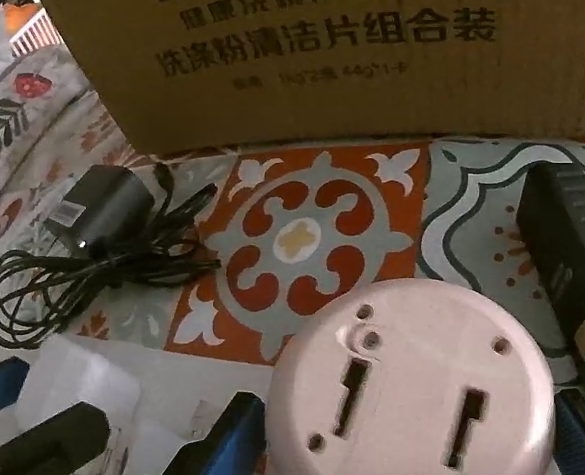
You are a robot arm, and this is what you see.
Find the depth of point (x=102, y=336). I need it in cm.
18.2 centimeters

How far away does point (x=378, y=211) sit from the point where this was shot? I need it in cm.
16.5 centimeters

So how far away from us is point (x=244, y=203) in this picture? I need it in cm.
19.3 centimeters

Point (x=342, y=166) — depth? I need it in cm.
18.5 centimeters

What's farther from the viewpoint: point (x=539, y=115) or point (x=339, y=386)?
Point (x=539, y=115)

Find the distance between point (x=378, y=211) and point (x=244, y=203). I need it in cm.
6.0 centimeters

